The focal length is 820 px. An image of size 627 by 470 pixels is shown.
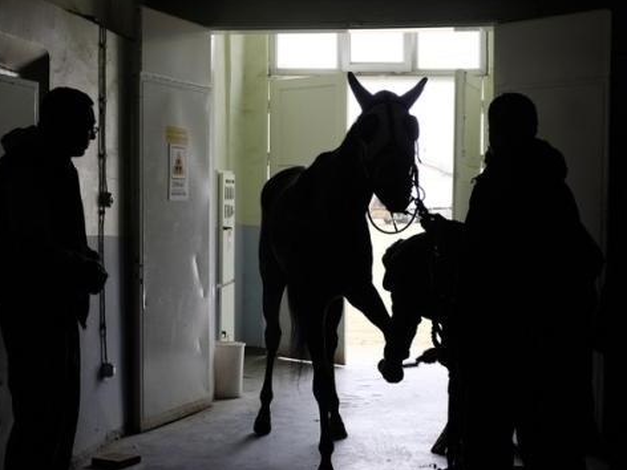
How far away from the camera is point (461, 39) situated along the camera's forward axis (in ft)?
30.8

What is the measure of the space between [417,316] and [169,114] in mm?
2394

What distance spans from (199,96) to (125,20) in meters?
0.71

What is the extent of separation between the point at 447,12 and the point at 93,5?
7.93 ft

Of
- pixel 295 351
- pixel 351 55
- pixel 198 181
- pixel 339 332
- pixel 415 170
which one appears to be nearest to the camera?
pixel 415 170

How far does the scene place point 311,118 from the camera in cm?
794

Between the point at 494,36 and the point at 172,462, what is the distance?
343cm

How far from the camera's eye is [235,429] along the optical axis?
527 centimetres

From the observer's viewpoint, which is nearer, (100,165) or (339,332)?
(100,165)

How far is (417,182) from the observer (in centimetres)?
381

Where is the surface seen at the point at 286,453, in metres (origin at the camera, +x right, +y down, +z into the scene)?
(-0.16, 1.26, 4.73)

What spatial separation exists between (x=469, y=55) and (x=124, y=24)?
467cm

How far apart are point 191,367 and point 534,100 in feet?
9.62

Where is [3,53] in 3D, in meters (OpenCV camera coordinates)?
(-1.49, -0.87, 3.96)

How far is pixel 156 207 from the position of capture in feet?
17.3

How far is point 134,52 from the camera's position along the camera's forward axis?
5.15 metres

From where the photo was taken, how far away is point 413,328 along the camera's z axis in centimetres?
393

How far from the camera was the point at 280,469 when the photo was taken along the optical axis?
442 cm

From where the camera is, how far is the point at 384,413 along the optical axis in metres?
5.70

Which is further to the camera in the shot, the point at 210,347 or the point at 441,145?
the point at 441,145

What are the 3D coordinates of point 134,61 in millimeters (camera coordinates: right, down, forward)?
(-1120, -1088, 5162)

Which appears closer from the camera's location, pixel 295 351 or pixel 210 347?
pixel 295 351

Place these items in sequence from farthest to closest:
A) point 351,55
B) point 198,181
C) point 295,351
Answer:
point 351,55 > point 198,181 > point 295,351
